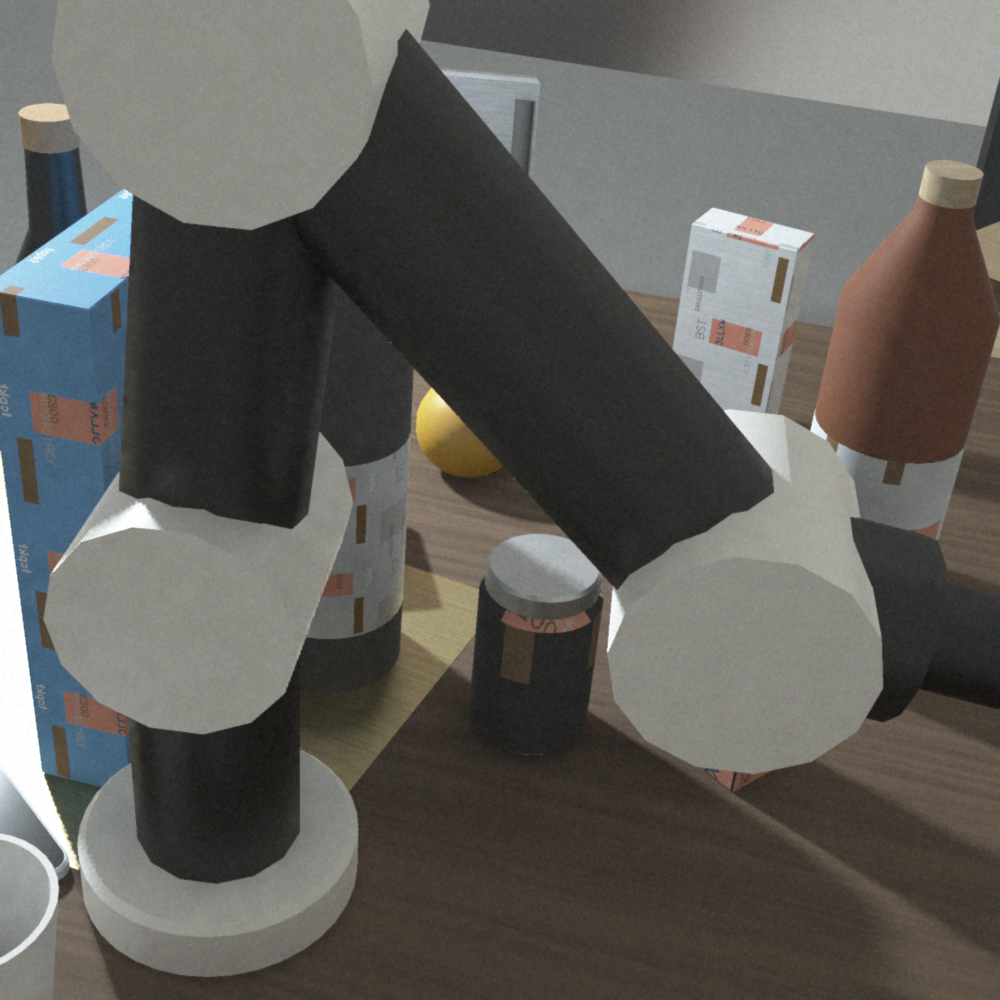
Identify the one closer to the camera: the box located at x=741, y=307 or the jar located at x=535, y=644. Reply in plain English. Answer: Between the box located at x=741, y=307 and the jar located at x=535, y=644, the one more in the foreground is the jar.
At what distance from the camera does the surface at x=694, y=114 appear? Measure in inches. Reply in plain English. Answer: The camera is separated from the surface at x=694, y=114 by 188.8 inches.
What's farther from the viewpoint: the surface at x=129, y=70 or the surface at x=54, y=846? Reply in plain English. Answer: Comparing how far the surface at x=129, y=70 and the surface at x=54, y=846 are from the camera, the farther is the surface at x=54, y=846.
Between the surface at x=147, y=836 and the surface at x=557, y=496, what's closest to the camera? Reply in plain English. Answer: Of the surface at x=147, y=836 and the surface at x=557, y=496, the camera is closer to the surface at x=557, y=496.
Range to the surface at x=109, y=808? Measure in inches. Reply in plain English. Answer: The surface at x=109, y=808 sits 27.9 inches from the camera.
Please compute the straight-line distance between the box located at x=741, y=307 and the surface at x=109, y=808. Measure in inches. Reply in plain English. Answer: The direct distance between the box located at x=741, y=307 and the surface at x=109, y=808 works out to 23.7 inches.
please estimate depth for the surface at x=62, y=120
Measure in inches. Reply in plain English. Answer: Seen from the camera, the surface at x=62, y=120 lies at a depth of 29.8 inches.
